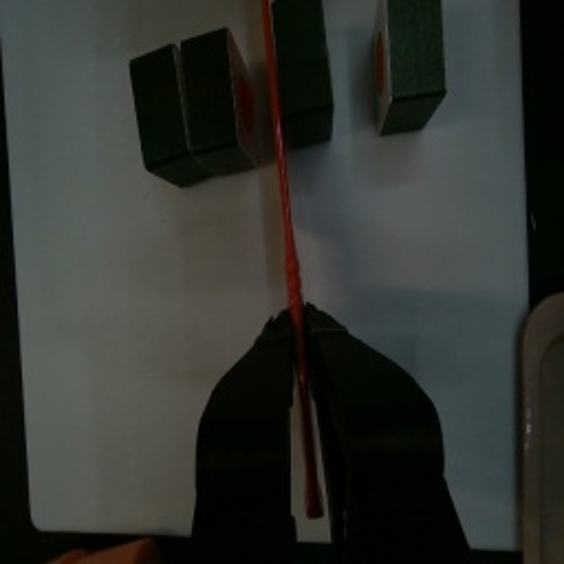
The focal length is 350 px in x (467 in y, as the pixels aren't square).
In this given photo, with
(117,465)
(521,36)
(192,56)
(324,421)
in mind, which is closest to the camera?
(324,421)

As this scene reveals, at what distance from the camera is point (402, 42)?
0.131m

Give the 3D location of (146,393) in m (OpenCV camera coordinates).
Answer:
(-0.076, 0.046, 0.189)

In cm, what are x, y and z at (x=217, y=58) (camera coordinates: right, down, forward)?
(-2.7, -6.6, 13.5)

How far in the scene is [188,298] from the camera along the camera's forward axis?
18.4 cm

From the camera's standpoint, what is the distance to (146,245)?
0.614 feet

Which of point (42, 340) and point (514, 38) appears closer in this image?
point (514, 38)

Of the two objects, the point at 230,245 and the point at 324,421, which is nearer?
the point at 324,421

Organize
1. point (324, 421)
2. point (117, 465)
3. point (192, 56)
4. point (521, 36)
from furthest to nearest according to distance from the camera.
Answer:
point (117, 465) > point (521, 36) > point (192, 56) > point (324, 421)

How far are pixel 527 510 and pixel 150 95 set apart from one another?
0.216 meters

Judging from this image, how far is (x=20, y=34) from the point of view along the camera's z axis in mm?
195

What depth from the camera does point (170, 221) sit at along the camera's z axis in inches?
7.28

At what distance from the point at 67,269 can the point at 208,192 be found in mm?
90

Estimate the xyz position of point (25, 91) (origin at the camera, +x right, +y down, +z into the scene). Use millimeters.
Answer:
(-149, -82, 196)

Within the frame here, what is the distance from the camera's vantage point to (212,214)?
7.13 inches

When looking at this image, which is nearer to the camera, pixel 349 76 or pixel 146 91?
pixel 146 91

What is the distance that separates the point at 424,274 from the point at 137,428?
0.539ft

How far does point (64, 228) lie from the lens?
0.194 meters

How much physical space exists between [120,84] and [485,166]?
0.191m

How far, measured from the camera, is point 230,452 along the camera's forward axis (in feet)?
0.232

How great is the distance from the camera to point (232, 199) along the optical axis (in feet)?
0.588

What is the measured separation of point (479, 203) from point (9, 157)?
256 millimetres
